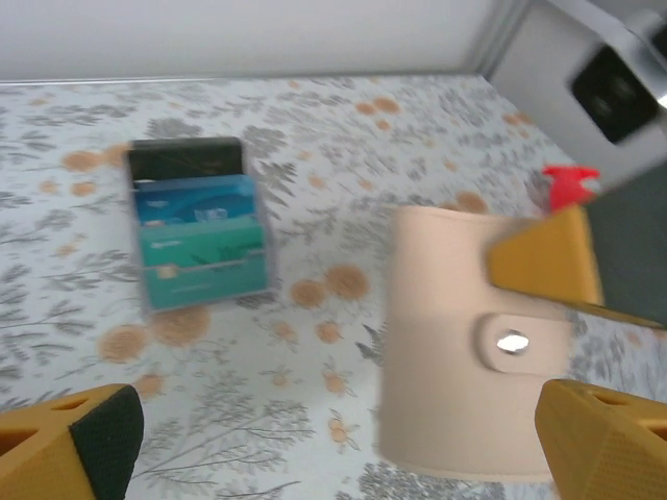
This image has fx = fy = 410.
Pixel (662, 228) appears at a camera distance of 13.8cm.
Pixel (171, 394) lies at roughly 28.0cm from the camera.
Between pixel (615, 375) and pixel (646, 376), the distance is 3.8cm.
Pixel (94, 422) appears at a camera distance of 7.8cm.
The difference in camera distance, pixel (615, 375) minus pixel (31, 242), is 6.4cm.
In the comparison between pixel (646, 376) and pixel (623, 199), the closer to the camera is pixel (623, 199).
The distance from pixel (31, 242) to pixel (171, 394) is 17.2cm.
